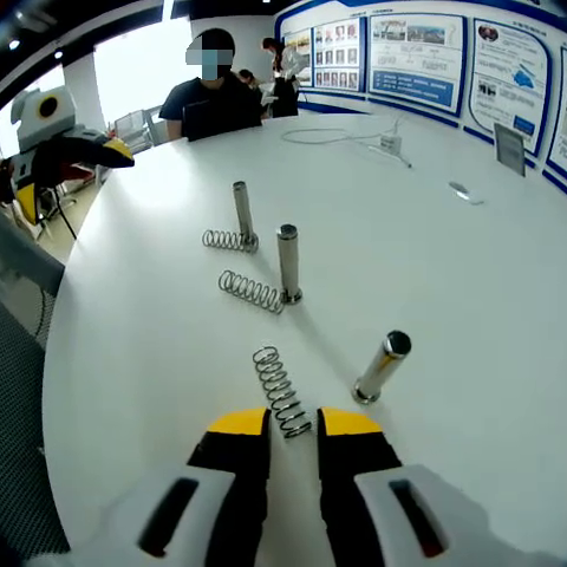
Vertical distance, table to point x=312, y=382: 0.0 centimeters
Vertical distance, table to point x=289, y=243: 5.1 centimeters
